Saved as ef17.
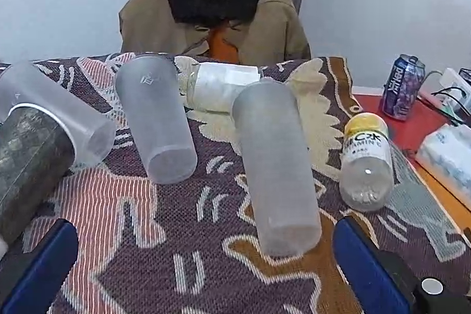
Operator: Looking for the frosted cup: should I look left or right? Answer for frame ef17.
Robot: left
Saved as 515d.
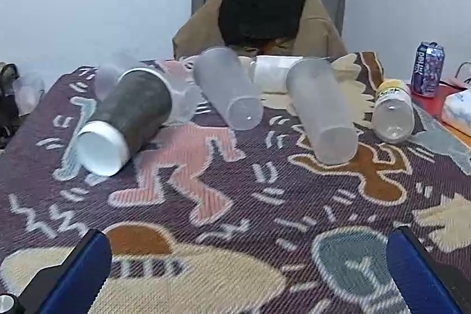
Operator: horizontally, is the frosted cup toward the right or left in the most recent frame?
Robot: right
